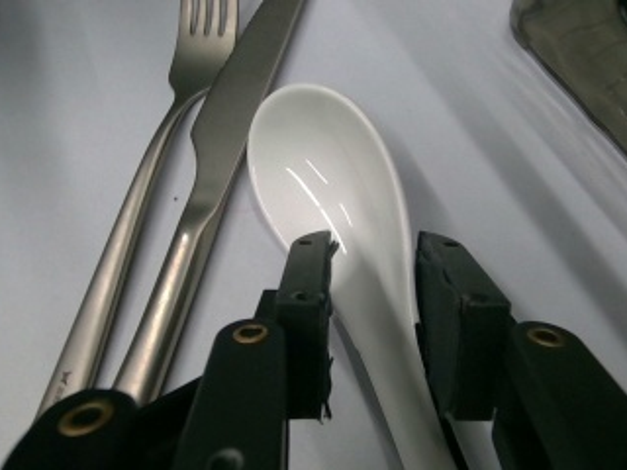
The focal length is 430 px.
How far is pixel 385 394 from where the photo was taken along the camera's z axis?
0.086 metres

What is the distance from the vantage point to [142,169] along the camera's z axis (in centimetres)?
14.1

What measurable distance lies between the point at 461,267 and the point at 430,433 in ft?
0.103

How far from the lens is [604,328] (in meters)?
0.099

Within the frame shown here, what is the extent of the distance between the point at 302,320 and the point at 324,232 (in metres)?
0.028

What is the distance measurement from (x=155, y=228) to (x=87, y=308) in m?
0.031

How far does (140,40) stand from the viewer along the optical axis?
6.64 inches

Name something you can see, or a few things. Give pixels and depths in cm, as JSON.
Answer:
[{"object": "fork", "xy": [185, 59], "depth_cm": 15.7}, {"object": "white spoon", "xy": [328, 185], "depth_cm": 10.3}, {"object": "steel knife", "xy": [230, 126], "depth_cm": 14.0}]

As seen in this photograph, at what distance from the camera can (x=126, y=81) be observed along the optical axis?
0.162 m

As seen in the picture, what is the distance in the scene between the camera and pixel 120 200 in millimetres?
143

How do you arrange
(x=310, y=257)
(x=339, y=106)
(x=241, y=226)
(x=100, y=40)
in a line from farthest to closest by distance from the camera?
(x=100, y=40) → (x=241, y=226) → (x=339, y=106) → (x=310, y=257)

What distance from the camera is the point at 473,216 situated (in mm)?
116

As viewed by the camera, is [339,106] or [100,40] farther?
[100,40]

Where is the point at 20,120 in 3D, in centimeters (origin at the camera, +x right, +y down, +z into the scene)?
(-11.2, -4.4, 16.6)

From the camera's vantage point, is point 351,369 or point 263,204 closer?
point 351,369

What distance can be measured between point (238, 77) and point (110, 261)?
0.241ft

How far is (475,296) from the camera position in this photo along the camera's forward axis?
0.069 m

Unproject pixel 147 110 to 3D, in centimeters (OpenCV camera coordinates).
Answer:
(-5.9, -4.5, 15.4)
